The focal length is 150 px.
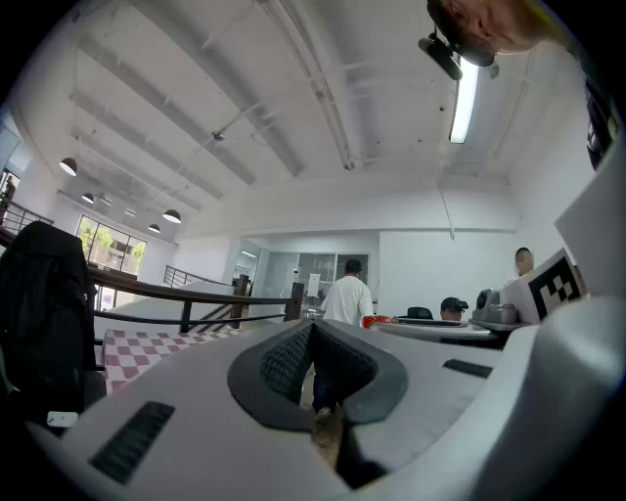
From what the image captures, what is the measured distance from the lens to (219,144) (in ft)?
7.84

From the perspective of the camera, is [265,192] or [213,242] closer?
[265,192]

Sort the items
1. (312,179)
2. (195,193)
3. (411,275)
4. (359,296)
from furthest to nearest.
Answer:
1. (195,193)
2. (312,179)
3. (411,275)
4. (359,296)

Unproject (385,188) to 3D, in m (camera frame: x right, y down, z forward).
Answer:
(1.168, -0.946, 2.067)

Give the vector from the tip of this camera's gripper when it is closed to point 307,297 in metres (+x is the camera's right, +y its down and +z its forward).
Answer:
(-0.104, 1.305, 3.826)

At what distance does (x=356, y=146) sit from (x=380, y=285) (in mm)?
2057

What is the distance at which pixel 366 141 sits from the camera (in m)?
1.90

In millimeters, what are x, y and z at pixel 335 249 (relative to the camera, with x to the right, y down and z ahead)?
(684, 8, 4014)

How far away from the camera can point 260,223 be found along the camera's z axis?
116.29 inches

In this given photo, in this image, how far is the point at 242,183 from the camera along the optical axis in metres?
3.51

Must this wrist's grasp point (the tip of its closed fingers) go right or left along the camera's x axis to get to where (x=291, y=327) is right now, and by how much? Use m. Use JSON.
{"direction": "left", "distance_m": 0.021}

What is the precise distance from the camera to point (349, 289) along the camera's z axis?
46.52 inches

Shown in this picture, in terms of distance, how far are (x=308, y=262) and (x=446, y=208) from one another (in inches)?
138.43

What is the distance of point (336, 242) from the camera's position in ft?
12.82

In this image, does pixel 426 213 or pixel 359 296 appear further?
pixel 426 213

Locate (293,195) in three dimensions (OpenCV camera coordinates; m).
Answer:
(-0.344, -1.074, 2.842)

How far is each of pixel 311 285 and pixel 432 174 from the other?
3.67 m

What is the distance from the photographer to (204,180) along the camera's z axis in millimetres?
3411

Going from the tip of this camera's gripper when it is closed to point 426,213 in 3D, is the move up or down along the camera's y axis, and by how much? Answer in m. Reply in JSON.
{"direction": "up", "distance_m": 0.531}

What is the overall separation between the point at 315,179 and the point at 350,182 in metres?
0.74

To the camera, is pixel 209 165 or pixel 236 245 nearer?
pixel 209 165

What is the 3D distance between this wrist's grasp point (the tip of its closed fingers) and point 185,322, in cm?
117.8

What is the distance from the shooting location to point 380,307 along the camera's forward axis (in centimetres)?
162.5

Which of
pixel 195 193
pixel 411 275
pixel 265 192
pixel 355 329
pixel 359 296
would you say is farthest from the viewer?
pixel 195 193

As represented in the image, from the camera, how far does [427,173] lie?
1845 millimetres

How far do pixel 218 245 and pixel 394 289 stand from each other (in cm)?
423.7

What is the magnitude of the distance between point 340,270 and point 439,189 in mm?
2867
